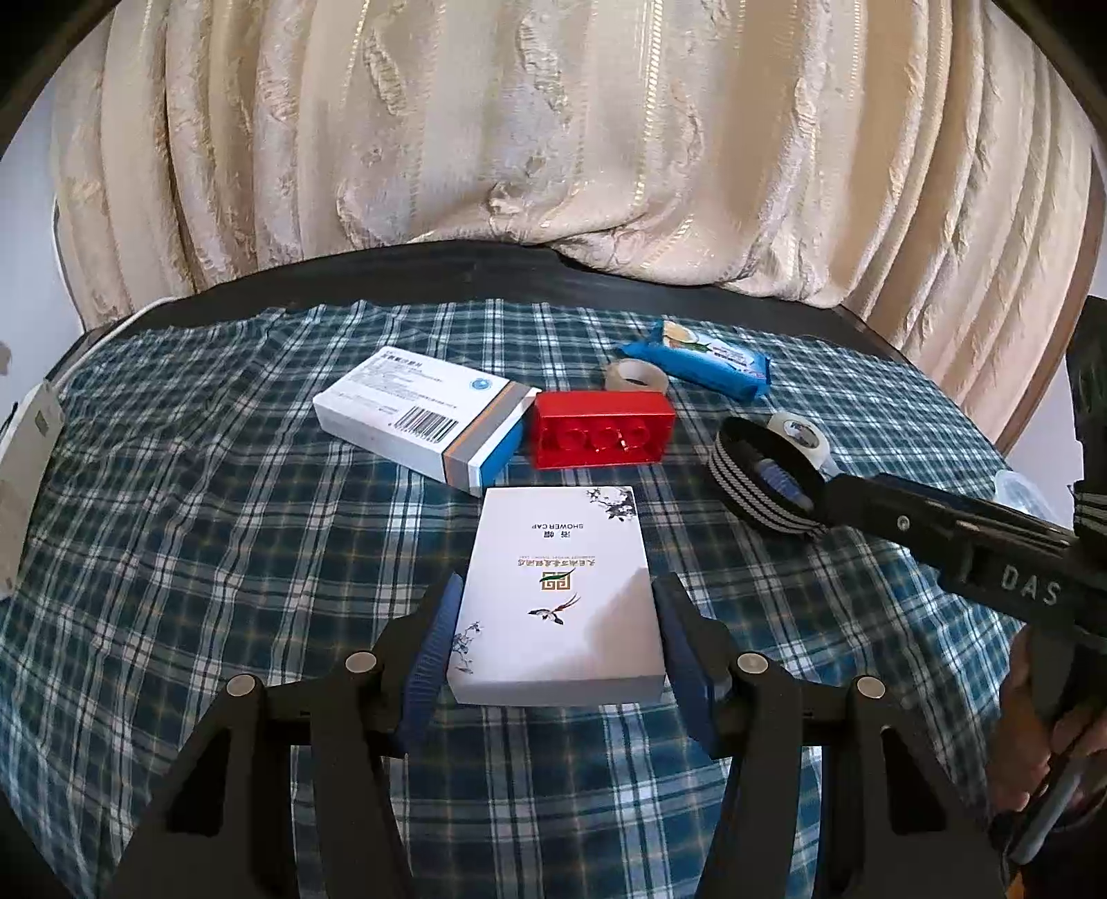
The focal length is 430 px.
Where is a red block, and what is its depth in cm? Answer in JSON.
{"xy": [578, 429], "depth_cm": 18.8}
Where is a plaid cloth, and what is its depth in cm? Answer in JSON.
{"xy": [209, 538], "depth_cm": 14.3}
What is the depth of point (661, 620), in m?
0.11
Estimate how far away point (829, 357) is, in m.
0.37
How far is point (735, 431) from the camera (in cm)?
20.5
